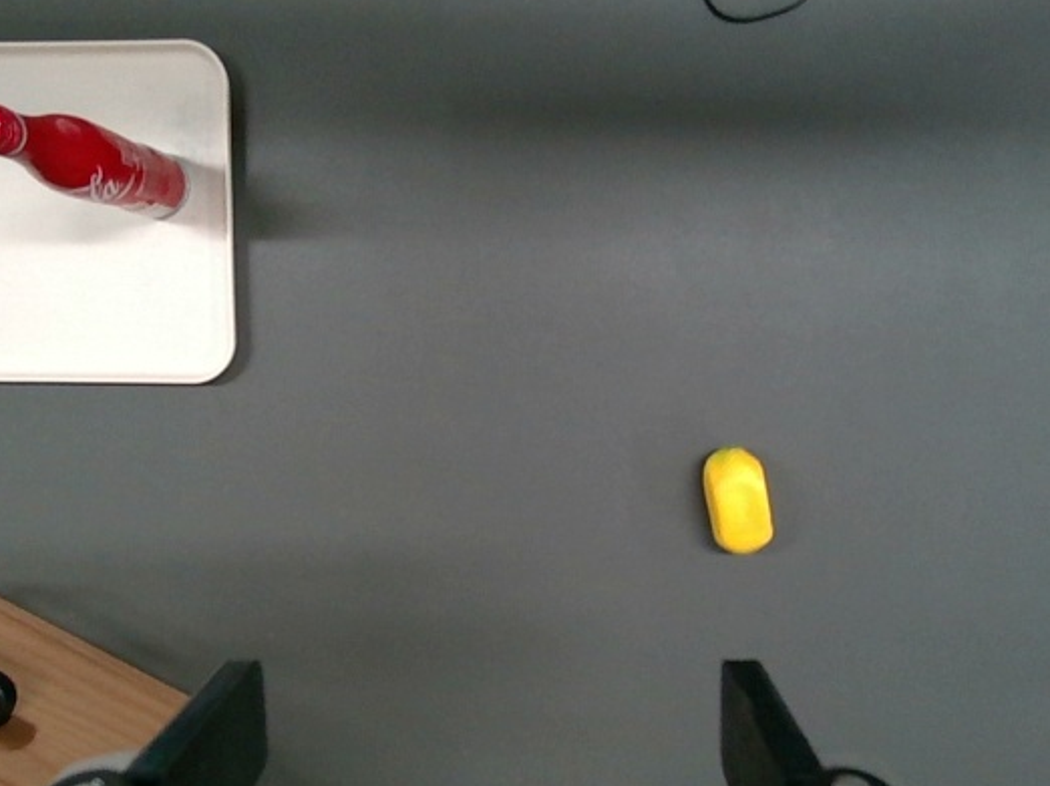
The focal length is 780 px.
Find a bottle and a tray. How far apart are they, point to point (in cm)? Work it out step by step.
Bottle: at (77, 157), depth ≈ 49.2 cm
Tray: at (11, 278), depth ≈ 63.0 cm
Gap across the image ≈ 14.6 cm
Depth gap = 63.0 - 49.2 = 13.8 cm
Distance = √(gap across the image² + depth gap²) = √(14.6² + 13.8²) = 20.1 cm
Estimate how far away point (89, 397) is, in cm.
63.6
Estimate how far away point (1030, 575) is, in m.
0.616
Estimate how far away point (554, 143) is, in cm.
60.0
